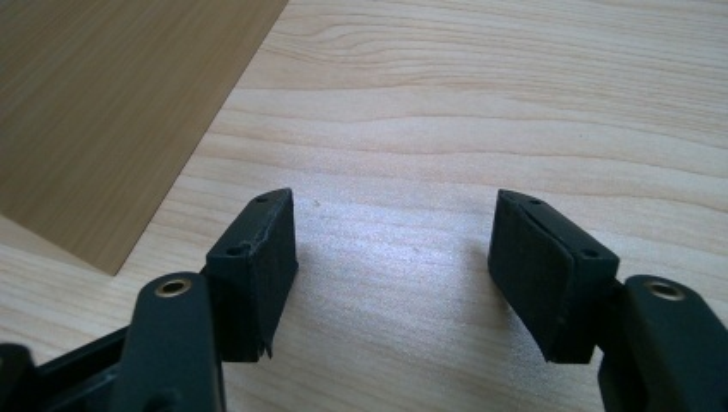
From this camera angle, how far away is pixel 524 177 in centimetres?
12.0

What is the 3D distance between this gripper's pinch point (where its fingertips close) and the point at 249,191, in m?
0.047

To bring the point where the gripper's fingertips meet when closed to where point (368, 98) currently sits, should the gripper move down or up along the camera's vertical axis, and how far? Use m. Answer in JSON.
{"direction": "up", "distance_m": 0.048}

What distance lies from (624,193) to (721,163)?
0.123 feet

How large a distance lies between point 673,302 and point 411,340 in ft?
0.182

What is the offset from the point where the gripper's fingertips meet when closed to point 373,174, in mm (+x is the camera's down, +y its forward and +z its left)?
(-19, 9, 5)

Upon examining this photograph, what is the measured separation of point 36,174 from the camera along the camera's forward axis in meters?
0.076

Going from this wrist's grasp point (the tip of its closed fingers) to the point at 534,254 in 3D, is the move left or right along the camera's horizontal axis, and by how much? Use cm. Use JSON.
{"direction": "right", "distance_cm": 2.6}

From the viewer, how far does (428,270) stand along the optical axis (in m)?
0.105

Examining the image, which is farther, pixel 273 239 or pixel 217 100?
pixel 217 100

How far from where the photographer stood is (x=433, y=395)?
0.295 feet

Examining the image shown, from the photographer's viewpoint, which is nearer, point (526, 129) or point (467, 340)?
point (467, 340)

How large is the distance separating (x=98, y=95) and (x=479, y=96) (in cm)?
11.8

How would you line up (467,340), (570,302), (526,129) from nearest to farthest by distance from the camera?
(570,302)
(467,340)
(526,129)

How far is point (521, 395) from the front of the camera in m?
0.090

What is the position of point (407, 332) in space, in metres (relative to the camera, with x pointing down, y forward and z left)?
(0.033, 0.097, -0.012)

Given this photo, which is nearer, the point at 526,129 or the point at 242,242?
the point at 242,242

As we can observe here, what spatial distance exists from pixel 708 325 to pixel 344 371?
7.1 centimetres

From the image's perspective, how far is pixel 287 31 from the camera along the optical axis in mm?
157

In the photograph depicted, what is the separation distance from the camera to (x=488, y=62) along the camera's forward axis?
147 millimetres

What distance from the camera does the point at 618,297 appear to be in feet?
0.215

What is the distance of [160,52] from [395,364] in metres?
0.104

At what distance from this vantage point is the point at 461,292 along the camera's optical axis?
4.02 inches

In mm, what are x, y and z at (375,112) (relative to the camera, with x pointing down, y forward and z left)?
(-34, 134, -5)

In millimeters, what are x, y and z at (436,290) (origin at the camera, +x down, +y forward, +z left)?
(23, 102, -21)

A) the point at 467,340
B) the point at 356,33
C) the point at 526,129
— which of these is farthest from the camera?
the point at 356,33

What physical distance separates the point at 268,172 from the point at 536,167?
0.288ft
